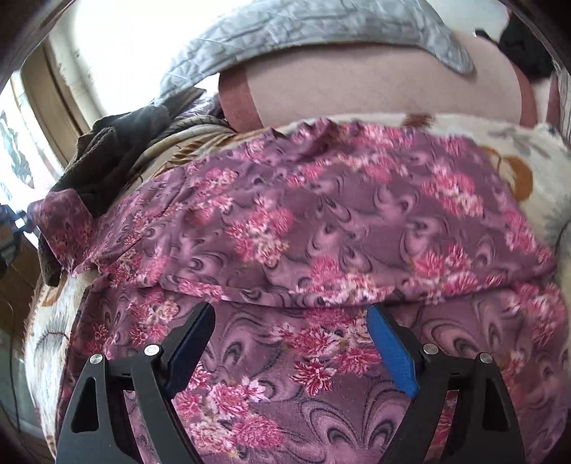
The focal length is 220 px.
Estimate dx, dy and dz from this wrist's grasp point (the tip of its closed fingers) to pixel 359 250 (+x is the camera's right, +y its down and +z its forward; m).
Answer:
(0.046, -0.031, 0.011)

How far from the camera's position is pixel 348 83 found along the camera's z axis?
306mm

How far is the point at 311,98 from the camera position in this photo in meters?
0.343

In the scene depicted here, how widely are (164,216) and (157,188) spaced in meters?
0.078

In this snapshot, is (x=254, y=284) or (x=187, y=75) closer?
(x=254, y=284)

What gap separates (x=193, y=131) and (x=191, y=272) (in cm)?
37.3

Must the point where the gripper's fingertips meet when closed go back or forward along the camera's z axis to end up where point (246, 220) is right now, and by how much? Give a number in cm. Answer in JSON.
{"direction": "forward", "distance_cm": 5.5}

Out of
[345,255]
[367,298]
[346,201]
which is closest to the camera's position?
[367,298]

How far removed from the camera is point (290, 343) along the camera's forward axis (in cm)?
11.0

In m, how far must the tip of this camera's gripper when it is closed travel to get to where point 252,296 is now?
0.025

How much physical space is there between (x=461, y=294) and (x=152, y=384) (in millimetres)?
146

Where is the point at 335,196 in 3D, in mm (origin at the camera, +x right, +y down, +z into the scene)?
(39, -38, 176)

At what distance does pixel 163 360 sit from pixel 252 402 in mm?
59

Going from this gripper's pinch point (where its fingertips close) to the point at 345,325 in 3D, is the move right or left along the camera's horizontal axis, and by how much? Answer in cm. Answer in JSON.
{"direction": "right", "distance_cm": 3.1}

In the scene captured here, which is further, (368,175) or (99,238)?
(99,238)

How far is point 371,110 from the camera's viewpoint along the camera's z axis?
1.082 feet

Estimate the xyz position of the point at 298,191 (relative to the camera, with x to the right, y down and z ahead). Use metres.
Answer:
(0.009, -0.044, 0.191)

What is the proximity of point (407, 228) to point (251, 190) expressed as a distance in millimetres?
144

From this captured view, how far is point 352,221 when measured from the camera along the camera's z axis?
15.6cm

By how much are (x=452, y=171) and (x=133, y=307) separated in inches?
12.30

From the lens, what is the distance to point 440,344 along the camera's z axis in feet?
0.255

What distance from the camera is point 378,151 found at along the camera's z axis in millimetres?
202

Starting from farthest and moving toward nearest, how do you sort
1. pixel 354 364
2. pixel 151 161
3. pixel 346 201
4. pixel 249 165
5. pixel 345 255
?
pixel 151 161
pixel 249 165
pixel 346 201
pixel 345 255
pixel 354 364

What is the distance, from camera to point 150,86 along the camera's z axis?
0.575 meters

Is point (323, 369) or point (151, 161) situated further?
point (151, 161)

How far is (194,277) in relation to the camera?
15.6cm

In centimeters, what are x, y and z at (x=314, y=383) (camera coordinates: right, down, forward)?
(1.3, 6.9, 9.1)
